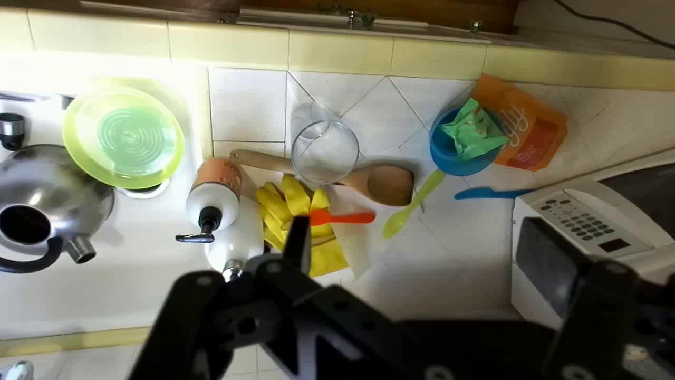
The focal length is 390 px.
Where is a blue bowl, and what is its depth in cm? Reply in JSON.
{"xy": [455, 167], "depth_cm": 65.1}
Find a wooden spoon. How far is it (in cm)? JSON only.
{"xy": [383, 182], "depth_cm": 65.8}
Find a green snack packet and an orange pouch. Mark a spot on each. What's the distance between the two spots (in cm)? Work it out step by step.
Green snack packet: at (474, 131), depth ≈ 60.5 cm
Orange pouch: at (533, 123), depth ≈ 64.6 cm
Offset in the image plane ≈ 11.4 cm
Depth offset = 64.6 − 60.5 = 4.1 cm
Total distance = √(offset in the image plane² + depth offset²) = √(11.4² + 4.1²) = 12.1 cm
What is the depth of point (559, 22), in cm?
131.3
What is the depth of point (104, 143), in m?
0.546
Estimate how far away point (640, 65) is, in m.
0.681
